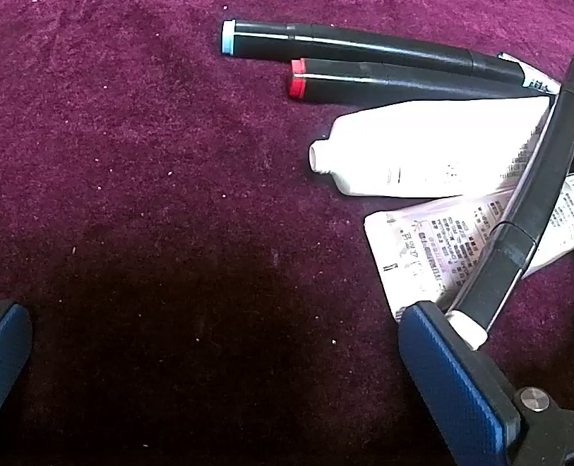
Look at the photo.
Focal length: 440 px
Question: Please tell me the depth of the surface at x=209, y=1 as seen from the camera. I need it in inches. A rough figure will do.
Answer: 8

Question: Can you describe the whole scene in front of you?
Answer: I see a dark purple, fabric-like surface with several black markers and two white tubes grouped on the right side. The markers have differently coloured ends, including light blue, red and white. My blue gripper fingers show at the lower left and lower right edges, and the left part of the surface is mostly clear.

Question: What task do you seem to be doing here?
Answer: Probably picking up or sorting items on the surface.

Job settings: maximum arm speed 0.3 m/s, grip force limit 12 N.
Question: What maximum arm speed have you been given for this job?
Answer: My maximum arm speed is 0.3 m/s.

Question: Estimate the distance that separates the surface at x=209, y=1 and the white tube at x=428, y=146. I need it in inches. A rough figure will do.
Answer: 5

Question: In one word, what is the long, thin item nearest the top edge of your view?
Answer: Marker

